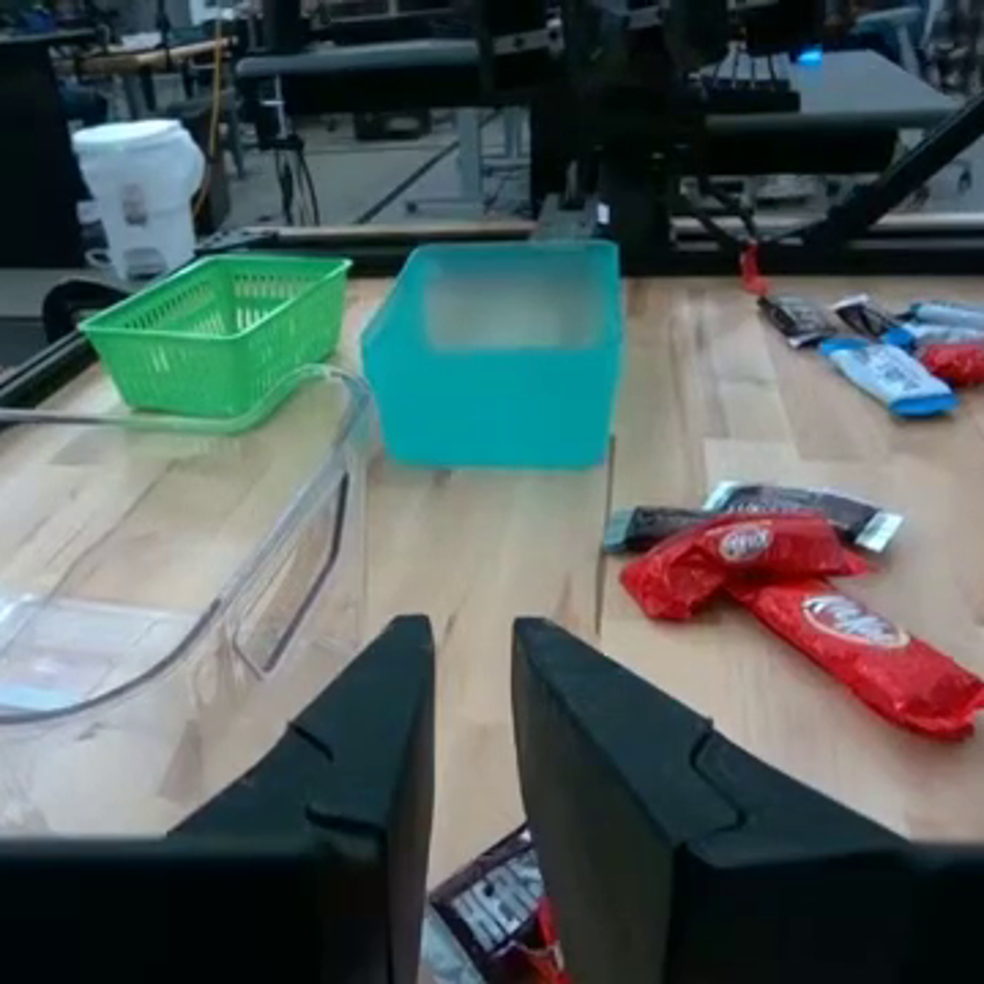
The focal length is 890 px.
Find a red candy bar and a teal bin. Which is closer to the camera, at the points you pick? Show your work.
Red candy bar: at (906, 679), depth ~ 27.3 cm
Teal bin: at (474, 394), depth ~ 41.9 cm
Compare the depths: 27.3 < 41.9
Closer: red candy bar
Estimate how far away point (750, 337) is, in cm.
56.5
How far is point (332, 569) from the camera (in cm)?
37.5
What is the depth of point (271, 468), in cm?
46.2
